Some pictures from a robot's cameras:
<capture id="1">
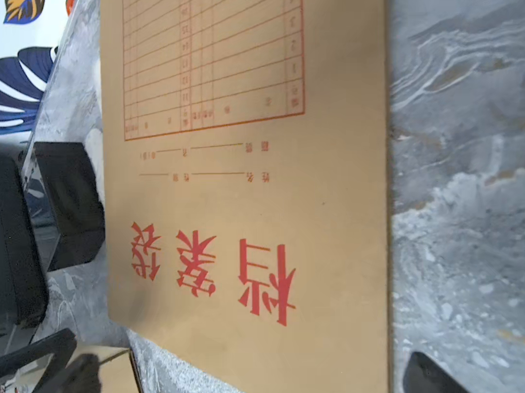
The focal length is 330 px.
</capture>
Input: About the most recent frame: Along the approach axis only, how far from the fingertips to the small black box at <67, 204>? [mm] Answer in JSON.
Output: {"estimate_mm": 200}
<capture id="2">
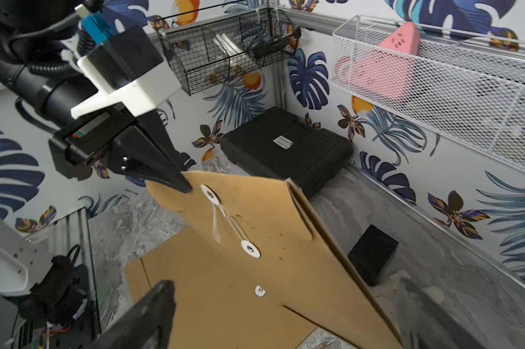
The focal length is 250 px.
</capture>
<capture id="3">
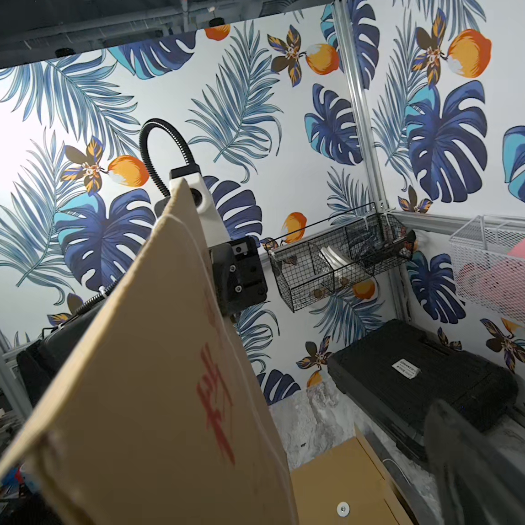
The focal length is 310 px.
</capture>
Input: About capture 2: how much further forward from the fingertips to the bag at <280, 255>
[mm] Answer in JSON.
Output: {"estimate_mm": 81}
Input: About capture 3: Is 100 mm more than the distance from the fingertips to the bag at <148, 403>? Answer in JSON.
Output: {"estimate": true}
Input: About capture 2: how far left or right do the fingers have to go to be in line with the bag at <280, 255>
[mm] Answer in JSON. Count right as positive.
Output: {"right_mm": -6}
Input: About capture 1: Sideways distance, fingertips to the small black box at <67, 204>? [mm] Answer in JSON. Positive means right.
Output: {"right_mm": -176}
